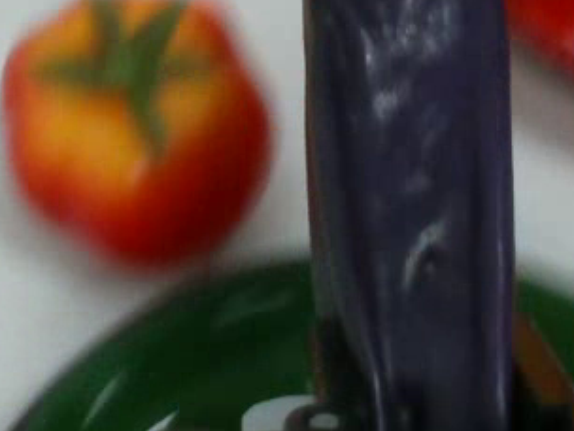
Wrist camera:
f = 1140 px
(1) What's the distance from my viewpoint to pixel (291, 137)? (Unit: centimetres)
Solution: 34 cm.
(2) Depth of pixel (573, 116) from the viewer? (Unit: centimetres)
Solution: 34 cm.
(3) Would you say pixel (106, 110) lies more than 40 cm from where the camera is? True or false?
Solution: False.
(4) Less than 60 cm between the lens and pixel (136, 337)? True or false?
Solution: True.
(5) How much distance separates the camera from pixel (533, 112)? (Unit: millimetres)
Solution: 344 mm.
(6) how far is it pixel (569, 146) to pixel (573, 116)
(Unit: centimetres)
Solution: 1 cm.
